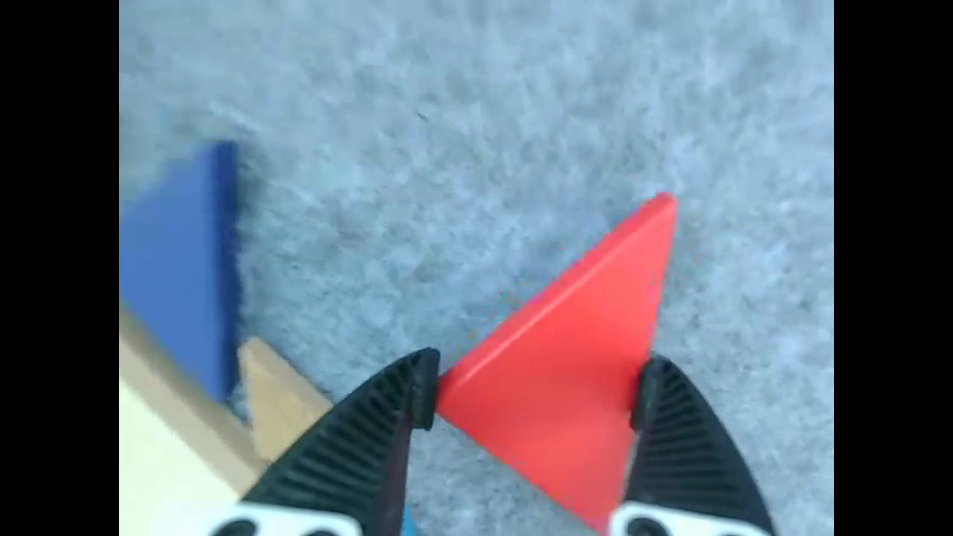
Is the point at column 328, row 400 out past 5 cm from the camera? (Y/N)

Y.

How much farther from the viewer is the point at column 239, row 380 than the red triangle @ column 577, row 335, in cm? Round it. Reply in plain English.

The point at column 239, row 380 is farther by 3 cm.

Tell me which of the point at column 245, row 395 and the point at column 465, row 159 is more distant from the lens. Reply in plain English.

I'd go with the point at column 245, row 395.

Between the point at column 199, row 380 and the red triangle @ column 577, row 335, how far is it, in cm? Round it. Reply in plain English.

Best guess: 9 cm.

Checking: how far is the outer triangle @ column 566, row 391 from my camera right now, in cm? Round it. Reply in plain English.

Somewhere near 11 cm.

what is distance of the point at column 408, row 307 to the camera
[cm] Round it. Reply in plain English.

Somewhere near 12 cm.

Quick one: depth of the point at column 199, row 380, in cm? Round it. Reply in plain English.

Close to 13 cm.

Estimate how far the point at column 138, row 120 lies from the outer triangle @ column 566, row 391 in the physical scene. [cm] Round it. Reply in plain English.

It comes to 11 cm.

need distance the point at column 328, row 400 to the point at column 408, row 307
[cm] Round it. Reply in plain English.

Around 4 cm.

